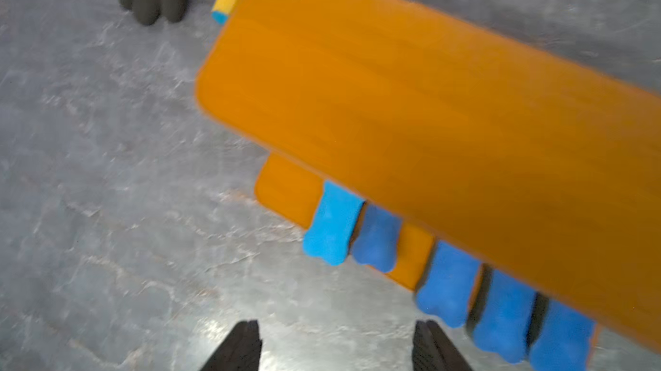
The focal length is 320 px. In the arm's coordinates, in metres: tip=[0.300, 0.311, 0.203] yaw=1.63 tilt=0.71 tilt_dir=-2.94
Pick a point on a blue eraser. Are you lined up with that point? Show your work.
Blue eraser: at (326, 242)
Spot straight below the gripper: (362, 277)
Error right in the picture ≈ -0.026 m
Error up in the picture ≈ 0.028 m
Picture right, in the arm's axes = (cos(yaw), sin(yaw)) = (cos(1.63), sin(1.63)) = (-0.059, 0.998)
Picture up, in the arm's axes = (-sin(yaw), cos(yaw)) = (-0.998, -0.059)
Move = error right × picture right + error up × picture up = -0.026 × (-0.059, 0.998) + 0.028 × (-0.998, -0.059) = (-0.026, -0.028) m
Goal = tip + move = (0.300, 0.311) + (-0.026, -0.028) = (0.274, 0.283) m
Length of the move = √((-0.026)² + (-0.028)²) = 0.038 m
Lined up (within 0.02 m)? 0.038 ≥ 0.02, so no
